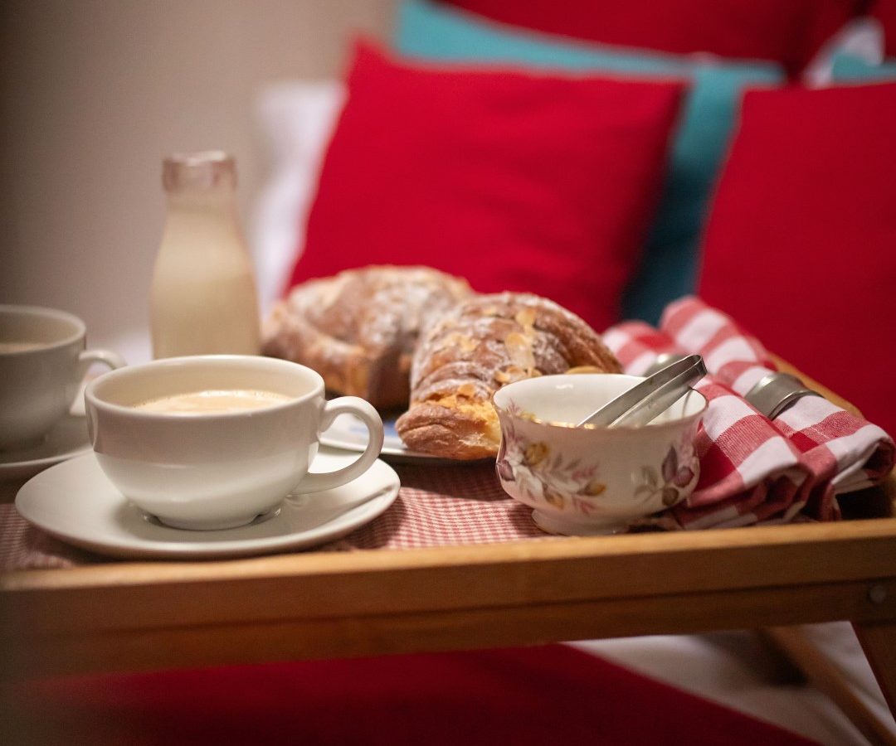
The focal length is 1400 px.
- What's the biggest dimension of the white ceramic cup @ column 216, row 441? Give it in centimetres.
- 11.9 cm
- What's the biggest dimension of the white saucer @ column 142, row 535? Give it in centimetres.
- 15.9 cm
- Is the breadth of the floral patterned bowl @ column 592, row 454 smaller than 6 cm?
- no
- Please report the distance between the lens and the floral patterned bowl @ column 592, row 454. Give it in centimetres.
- 57.2 cm
